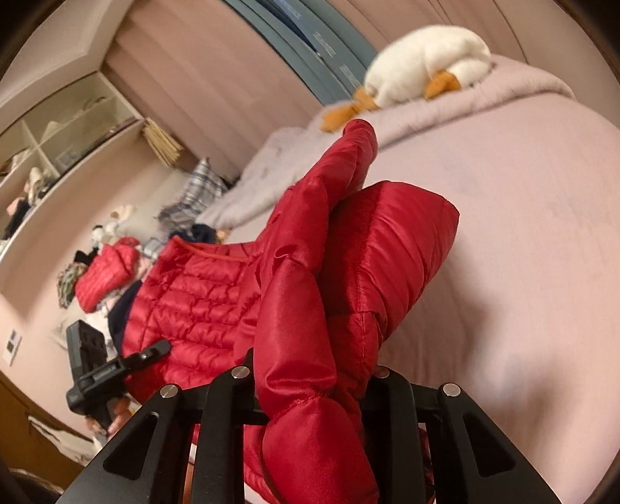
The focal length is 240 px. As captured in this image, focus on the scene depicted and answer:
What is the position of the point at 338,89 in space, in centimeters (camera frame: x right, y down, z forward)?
(16.3, -93.0, 114.5)

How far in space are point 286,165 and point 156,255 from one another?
0.74 m

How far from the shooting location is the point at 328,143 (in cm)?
80.3

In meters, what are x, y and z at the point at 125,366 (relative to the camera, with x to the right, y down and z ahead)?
(-0.191, 0.115, 0.172)

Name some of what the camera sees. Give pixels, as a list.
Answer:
- jacket (200, 295)
- sheet (524, 232)

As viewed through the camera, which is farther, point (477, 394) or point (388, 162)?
point (388, 162)

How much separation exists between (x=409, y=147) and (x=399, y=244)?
0.57 meters

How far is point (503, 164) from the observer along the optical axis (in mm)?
305

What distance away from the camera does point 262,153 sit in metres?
1.34

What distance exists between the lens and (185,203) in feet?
3.92

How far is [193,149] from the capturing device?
156.0cm

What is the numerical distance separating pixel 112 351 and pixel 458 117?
4.841ft

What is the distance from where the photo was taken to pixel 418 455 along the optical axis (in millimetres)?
39

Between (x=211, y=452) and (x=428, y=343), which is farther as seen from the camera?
(x=428, y=343)

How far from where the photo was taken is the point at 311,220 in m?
0.10

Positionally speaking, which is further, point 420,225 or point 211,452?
point 420,225

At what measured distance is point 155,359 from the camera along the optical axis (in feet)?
0.66

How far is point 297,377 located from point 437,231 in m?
0.10
